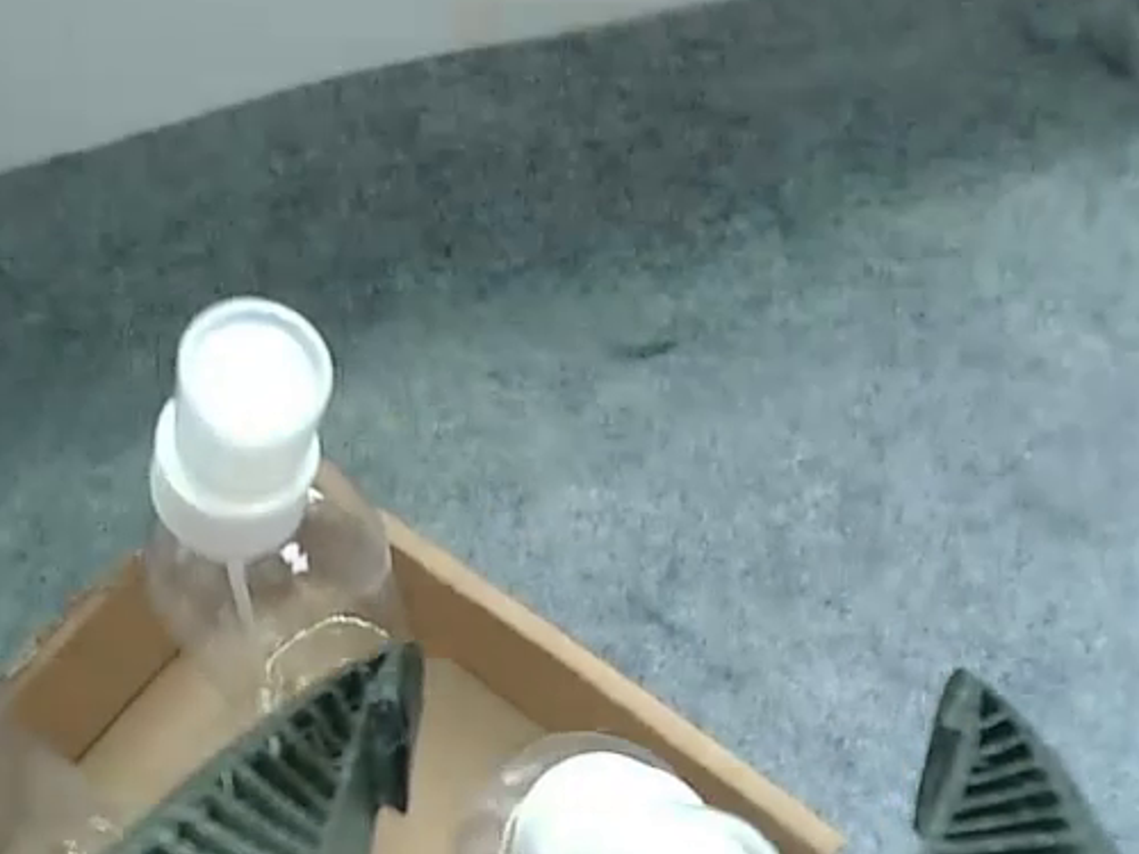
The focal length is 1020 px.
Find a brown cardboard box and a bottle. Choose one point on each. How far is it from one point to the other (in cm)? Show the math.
Brown cardboard box: pixel (101, 686), depth ≈ 23.7 cm
Bottle: pixel (267, 554), depth ≈ 16.2 cm
Offset in the image plane ≈ 6.7 cm
Depth offset = 23.7 - 16.2 = 7.5 cm
Distance = sqrt(offset in the image plane^2 + depth offset^2) = sqrt(6.7^2 + 7.5^2) = 10.1 cm
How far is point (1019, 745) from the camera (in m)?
0.102
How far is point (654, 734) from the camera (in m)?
0.207
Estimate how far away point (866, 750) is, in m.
0.247
